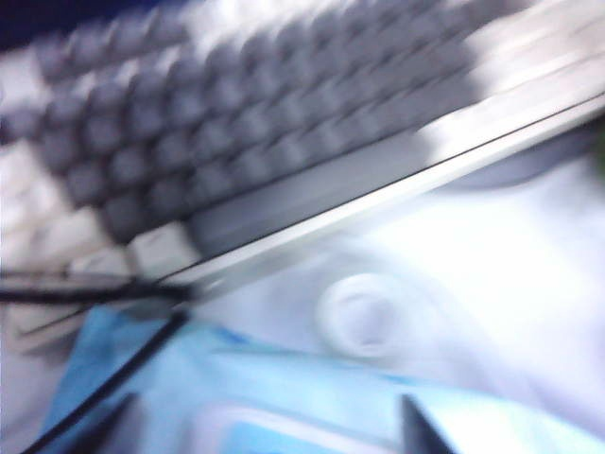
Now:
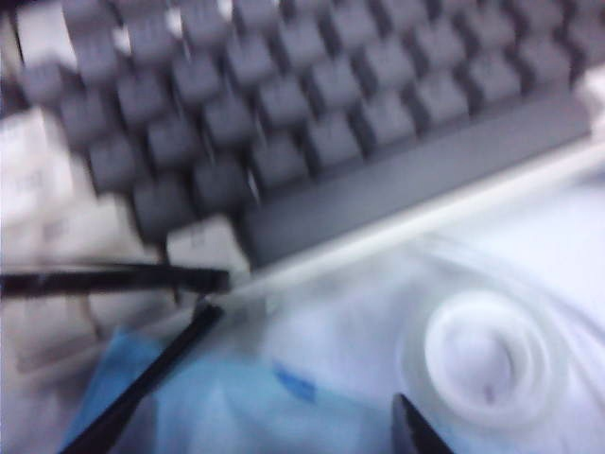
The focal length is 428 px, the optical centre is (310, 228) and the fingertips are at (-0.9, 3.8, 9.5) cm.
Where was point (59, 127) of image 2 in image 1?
[42, 155]
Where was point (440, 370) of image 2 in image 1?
[338, 325]
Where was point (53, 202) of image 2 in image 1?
[39, 213]
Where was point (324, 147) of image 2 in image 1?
[244, 172]
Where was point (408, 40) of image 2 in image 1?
[301, 97]
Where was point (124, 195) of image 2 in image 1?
[98, 206]
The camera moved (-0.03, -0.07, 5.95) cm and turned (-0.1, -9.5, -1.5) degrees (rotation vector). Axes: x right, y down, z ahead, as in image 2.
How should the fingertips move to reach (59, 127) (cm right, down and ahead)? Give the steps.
In image 1: (42, 155)
Lens distortion: small
With the camera's turn undone = (42, 155) rotated by (0.1, 9.5, 1.5) degrees = (134, 155)
Shift in x = 134 - 59 = 75 px
Pixels from centre = 134 - 310 = -176 px
Depth = (focal length · move right - pixels from centre · move ahead) / shift = (428 · (-0.03) - (-176) · 5.95) / 75 = (-12.84 - (-1047.2)) / 75 = 1034.36 / 75 = 13.8 cm
Right of the camera = (x - centre x) · depth / focal length = (59 - 310) · 13.8 / 428 = -8.1 cm
Down from the camera = (y - centre y) · depth / focal length = (127 - 228) · 13.8 / 428 = -3.3 cm
Offset = (right, down, depth) - fingertips = (-8.1, -3.3, 13.8) - (-0.9, 3.8, 9.5) = (-7.2, -7.1, 4.3) cm
Between the fingers? no
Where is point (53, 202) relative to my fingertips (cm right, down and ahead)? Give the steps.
In image 1: (39, 213)
Lens distortion: small
With the camera's turn undone = (39, 213) rotated by (0.1, 9.5, 1.5) degrees = (130, 208)
Shift in x = 130 - 53 = 77 px
Pixels from centre = 130 - 310 = -180 px
Depth = (focal length · move right - pixels from centre · move ahead) / shift = (428 · (-0.03) - (-180) · 5.95) / 77 = (-12.84 - (-1071)) / 77 = 1058.16 / 77 = 13.7 cm
Right of the camera = (x - centre x) · depth / focal length = (53 - 310) · 13.7 / 428 = -8.2 cm
Down from the camera = (y - centre y) · depth / focal length = (202 - 228) · 13.7 / 428 = -0.8 cm
Offset = (right, down, depth) - fingertips = (-8.2, -0.8, 13.7) - (-0.9, 3.8, 9.5) = (-7.3, -4.6, 4.2) cm
Between the fingers? no
